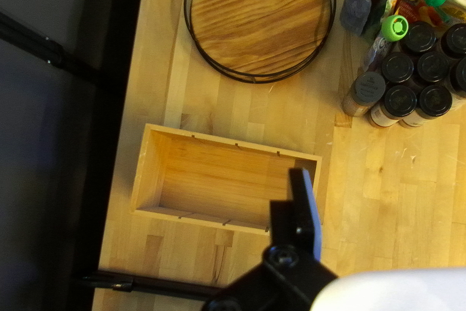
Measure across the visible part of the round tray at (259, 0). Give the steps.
Actual size ~ 24.9 cm
Edge pixels: (184, 13), (334, 13)
Size in the image = 334 - 184 = 150 px
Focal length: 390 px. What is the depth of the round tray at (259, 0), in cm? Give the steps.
Distance = focal length * actual size / size in the image = 390 * 24.9 / 150 = 64.7 cm
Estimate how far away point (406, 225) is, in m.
0.62
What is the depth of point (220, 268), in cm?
63.2
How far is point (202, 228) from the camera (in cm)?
64.0
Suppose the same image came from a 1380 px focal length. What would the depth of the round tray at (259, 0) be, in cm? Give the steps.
Distance = focal length * actual size / size in the image = 1380 * 24.9 / 150 = 229.1 cm
